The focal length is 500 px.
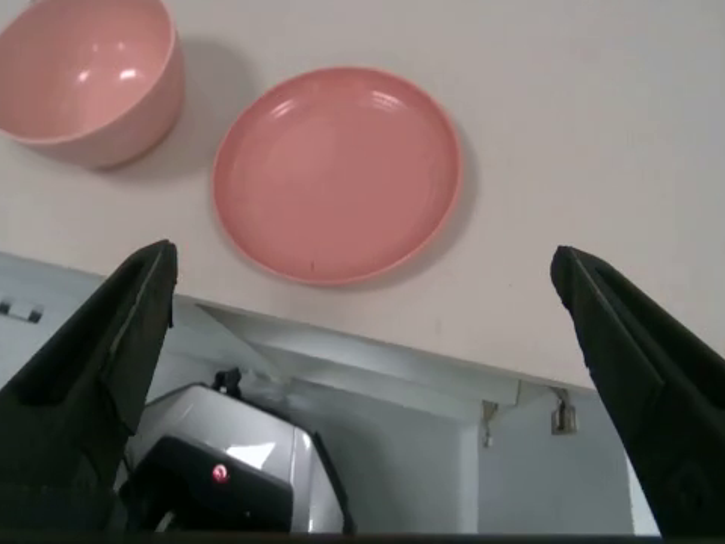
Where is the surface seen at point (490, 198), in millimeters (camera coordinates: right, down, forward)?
(91, -53, 364)

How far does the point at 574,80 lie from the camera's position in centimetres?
40.4

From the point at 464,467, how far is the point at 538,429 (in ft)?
1.701

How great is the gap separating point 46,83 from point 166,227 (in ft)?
0.505

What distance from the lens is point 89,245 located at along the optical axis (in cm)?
36.3

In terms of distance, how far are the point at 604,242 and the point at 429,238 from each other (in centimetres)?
12.1

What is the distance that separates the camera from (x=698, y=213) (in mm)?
353

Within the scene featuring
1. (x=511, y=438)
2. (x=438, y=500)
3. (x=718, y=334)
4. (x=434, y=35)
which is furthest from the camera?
(x=438, y=500)

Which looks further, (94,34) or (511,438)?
(511,438)

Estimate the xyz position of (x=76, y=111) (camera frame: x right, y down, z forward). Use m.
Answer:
(-0.237, -0.133, 0.392)

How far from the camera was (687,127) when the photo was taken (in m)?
0.380

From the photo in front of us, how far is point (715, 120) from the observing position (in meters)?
0.381

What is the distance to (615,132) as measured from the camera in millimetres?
382

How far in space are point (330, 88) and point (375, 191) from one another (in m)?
0.094

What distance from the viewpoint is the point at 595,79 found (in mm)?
404

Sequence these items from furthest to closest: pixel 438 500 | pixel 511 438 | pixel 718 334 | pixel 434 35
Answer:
pixel 438 500 → pixel 511 438 → pixel 434 35 → pixel 718 334

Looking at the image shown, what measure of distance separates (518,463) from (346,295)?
15.39 inches

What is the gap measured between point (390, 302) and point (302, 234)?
81mm

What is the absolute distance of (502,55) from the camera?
0.419 metres

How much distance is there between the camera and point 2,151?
406 millimetres

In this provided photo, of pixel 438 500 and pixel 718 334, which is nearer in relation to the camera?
pixel 718 334

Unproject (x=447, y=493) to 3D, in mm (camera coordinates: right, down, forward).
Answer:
(165, 435, 984)

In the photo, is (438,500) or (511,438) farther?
(438,500)
